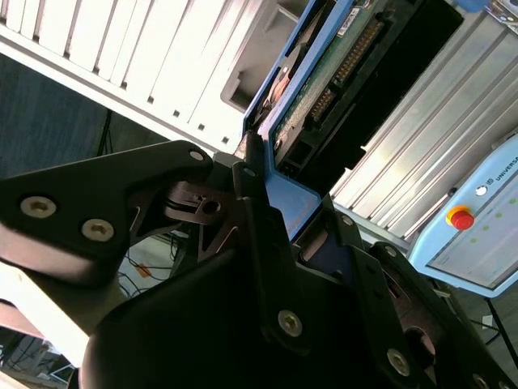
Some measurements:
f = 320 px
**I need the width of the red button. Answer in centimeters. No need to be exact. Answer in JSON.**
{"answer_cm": 4}

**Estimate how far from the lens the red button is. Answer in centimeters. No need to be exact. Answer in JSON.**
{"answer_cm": 48}

